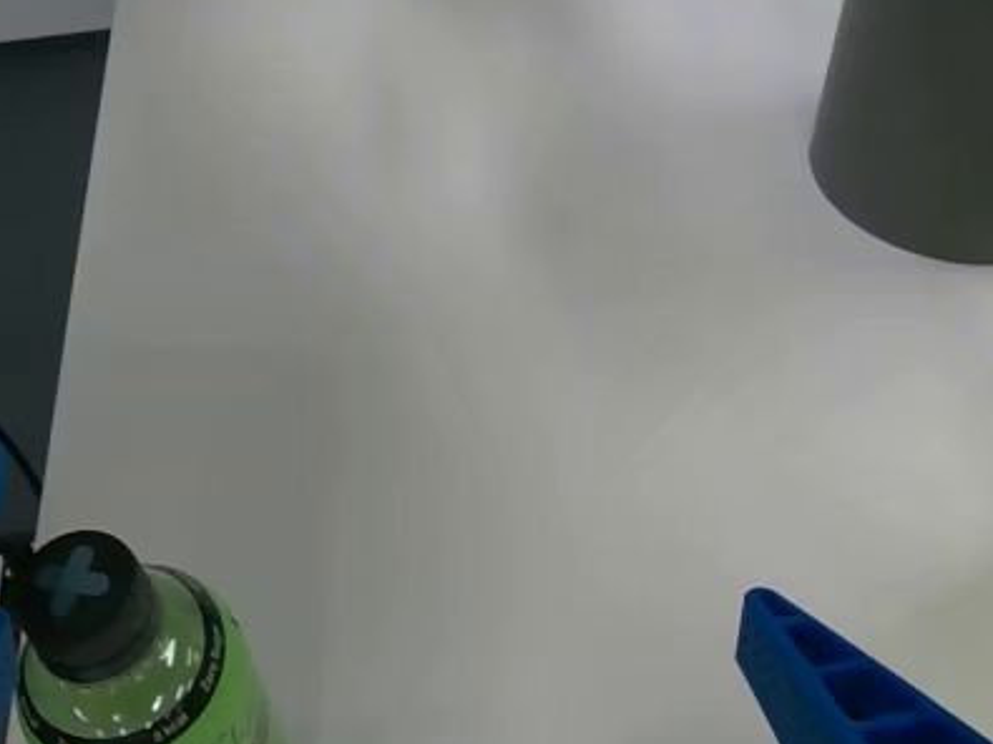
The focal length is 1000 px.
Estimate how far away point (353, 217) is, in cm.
60.5
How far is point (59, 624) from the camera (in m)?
0.23
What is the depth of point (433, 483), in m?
0.48
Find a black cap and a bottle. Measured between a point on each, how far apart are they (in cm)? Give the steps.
Black cap: at (84, 604), depth ≈ 22.7 cm
Bottle: at (154, 705), depth ≈ 24.8 cm
Offset in the image plane ≈ 3.3 cm
Depth offset = 24.8 − 22.7 = 2.1 cm
Distance = √(offset in the image plane² + depth offset²) = √(3.3² + 2.1²) = 3.9 cm
